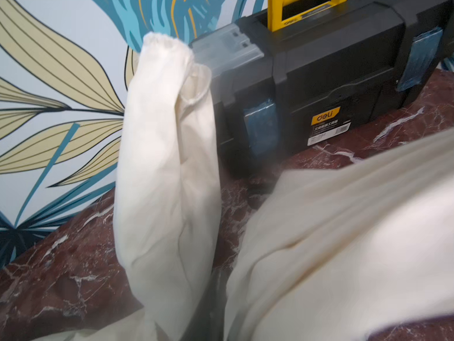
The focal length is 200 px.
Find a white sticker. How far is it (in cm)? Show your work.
Pixel: (344, 127)
Edges: (308, 142), (349, 126)
Apparent span = sqrt((349 - 308)^2 + (142 - 126)^2) = 44 px
Real span ≈ 8.6 cm
Depth = focal length * real span / apparent span = 200 * 8.6 / 44 = 39.1 cm
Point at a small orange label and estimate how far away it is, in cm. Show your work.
Pixel: (323, 117)
Edges: (312, 121), (339, 110)
Apparent span = sqrt((339 - 312)^2 + (121 - 110)^2) = 29 px
Real span ≈ 5.1 cm
Depth = focal length * real span / apparent span = 200 * 5.1 / 29 = 35.2 cm
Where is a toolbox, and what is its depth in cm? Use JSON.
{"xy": [315, 65], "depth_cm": 25.5}
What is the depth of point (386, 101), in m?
0.349
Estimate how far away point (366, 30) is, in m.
0.254
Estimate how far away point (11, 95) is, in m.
0.288
